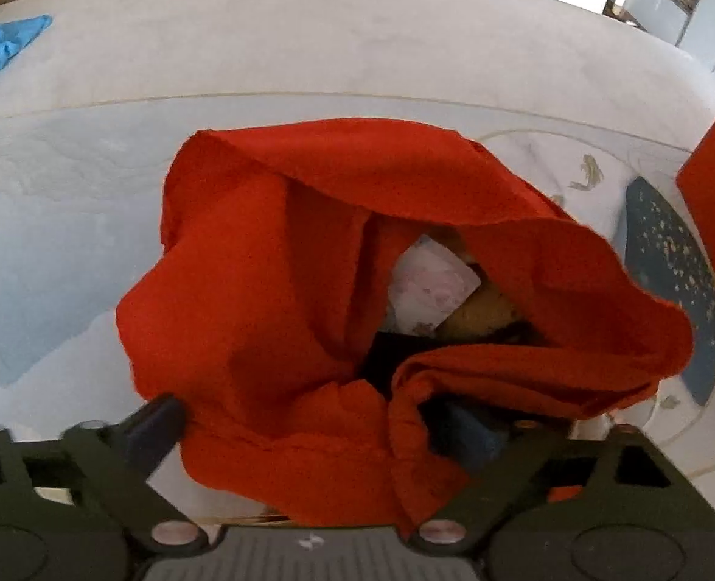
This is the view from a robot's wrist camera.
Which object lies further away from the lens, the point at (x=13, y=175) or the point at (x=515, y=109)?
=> The point at (x=515, y=109).
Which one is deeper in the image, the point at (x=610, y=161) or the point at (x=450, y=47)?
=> The point at (x=450, y=47).
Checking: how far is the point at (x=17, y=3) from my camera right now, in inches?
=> 16.3 inches.
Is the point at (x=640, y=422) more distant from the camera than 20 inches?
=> No.
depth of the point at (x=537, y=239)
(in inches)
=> 5.4 inches.
